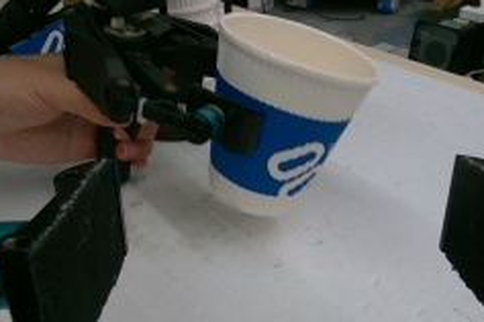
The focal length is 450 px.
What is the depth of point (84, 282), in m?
0.083
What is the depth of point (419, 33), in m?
1.582
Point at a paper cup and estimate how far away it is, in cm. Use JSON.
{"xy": [293, 72], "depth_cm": 19.5}
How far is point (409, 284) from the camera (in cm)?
24.9
